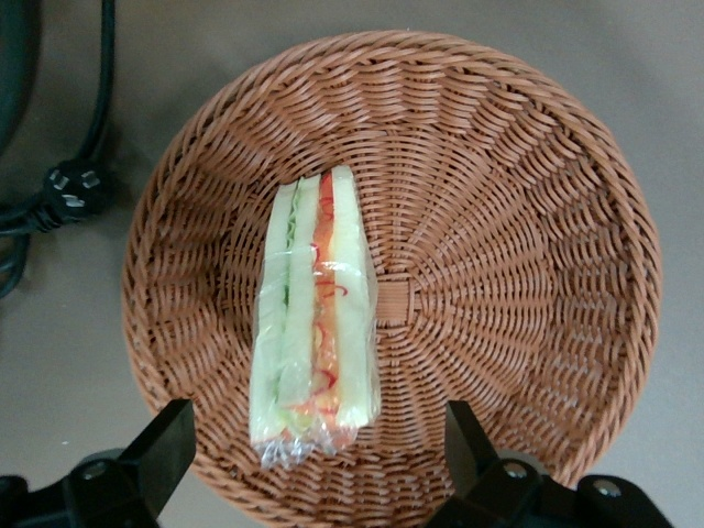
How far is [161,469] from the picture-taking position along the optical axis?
0.402ft

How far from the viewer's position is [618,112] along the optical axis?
271 mm

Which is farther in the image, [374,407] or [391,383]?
[391,383]

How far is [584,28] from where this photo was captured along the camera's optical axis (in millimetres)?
263

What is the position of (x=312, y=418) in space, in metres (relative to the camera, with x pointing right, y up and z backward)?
(-0.016, -0.057, -0.164)

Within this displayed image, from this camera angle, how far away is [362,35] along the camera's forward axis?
21.2 centimetres

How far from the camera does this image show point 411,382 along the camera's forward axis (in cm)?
27.7

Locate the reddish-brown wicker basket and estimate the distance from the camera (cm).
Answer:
(516, 253), 26.5 cm

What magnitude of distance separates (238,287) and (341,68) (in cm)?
14.3

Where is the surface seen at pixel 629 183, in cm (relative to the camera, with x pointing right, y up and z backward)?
(14.4, 4.5, -22.1)

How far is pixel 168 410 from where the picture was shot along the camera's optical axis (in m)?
0.136

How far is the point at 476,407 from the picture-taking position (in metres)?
0.280

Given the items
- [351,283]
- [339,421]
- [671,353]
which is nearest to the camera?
[339,421]

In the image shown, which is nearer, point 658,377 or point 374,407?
point 374,407

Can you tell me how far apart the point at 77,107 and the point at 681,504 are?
0.498m

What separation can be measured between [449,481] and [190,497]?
186 mm

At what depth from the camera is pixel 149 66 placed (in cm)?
26.5

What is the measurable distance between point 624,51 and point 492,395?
23.3 centimetres

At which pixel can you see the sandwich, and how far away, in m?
[314, 319], 0.186 m
